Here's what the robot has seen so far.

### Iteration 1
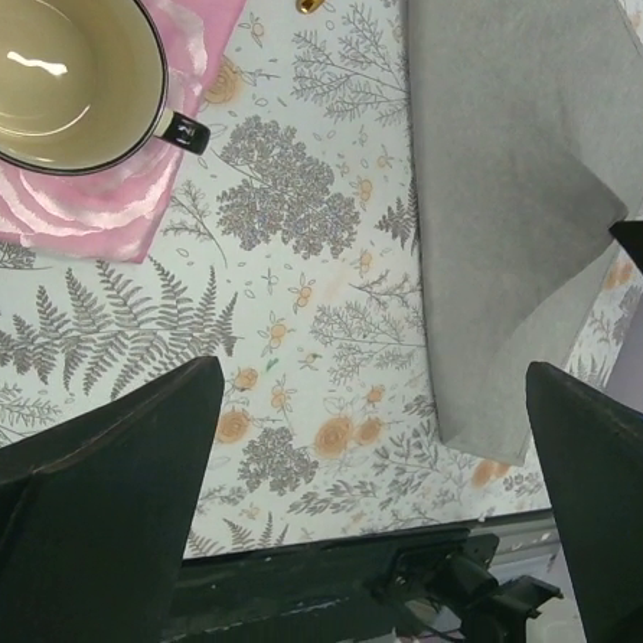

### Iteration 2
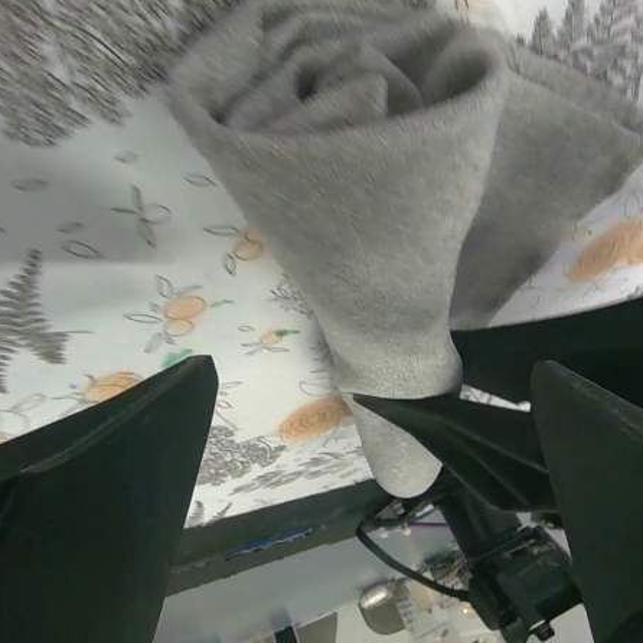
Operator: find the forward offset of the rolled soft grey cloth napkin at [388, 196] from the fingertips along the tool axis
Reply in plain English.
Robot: 0.016 m or so.
